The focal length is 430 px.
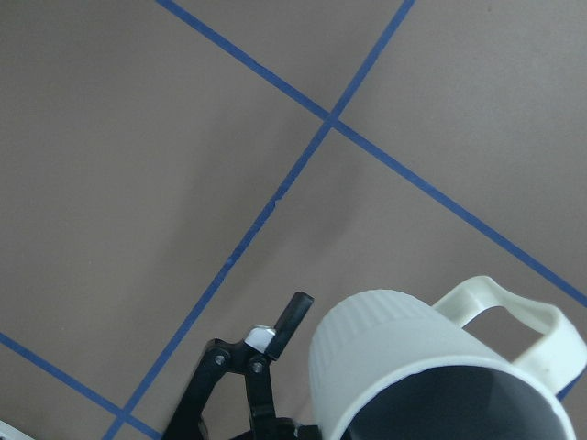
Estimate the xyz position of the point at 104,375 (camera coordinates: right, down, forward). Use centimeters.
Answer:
(-20.9, 16.8, 46.8)

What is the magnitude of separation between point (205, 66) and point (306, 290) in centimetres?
25.9

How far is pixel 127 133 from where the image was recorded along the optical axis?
44.6cm

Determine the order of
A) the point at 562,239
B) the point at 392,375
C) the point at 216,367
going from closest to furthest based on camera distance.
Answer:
the point at 392,375 < the point at 216,367 < the point at 562,239

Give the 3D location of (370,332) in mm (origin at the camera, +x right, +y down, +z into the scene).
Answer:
(30, 44, 170)

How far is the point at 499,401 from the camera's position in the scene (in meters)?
0.181

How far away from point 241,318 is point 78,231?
0.197m

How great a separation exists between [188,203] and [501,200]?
0.335 meters

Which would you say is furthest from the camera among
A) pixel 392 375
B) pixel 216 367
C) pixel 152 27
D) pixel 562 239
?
pixel 562 239

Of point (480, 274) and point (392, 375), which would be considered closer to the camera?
point (392, 375)

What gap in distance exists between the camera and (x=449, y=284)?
1.533 ft

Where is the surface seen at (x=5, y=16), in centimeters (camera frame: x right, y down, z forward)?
(-29.5, -21.1, 43.3)

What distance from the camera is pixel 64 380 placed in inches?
18.42

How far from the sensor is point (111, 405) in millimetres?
472

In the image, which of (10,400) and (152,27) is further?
(10,400)

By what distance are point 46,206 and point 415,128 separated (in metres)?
0.398

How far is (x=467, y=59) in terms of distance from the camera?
1.461 feet

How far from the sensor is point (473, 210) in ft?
1.510

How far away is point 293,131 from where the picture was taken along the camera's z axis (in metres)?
0.449

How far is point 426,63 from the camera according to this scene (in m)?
0.445

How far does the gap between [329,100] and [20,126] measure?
0.323 meters

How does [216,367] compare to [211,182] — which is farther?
[211,182]
